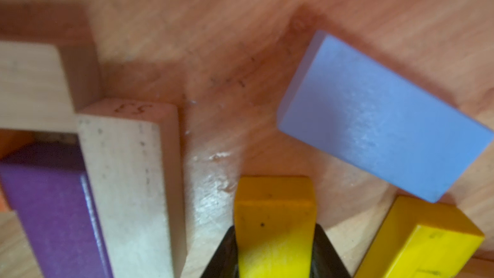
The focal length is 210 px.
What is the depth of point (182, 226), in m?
0.094
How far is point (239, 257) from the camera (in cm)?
8.1
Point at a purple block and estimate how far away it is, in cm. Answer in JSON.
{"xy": [55, 219], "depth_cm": 7.8}
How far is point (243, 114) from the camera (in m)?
0.078
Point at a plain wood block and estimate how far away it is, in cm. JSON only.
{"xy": [131, 193], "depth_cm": 7.4}
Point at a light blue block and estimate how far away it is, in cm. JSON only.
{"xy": [383, 124], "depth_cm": 6.4}
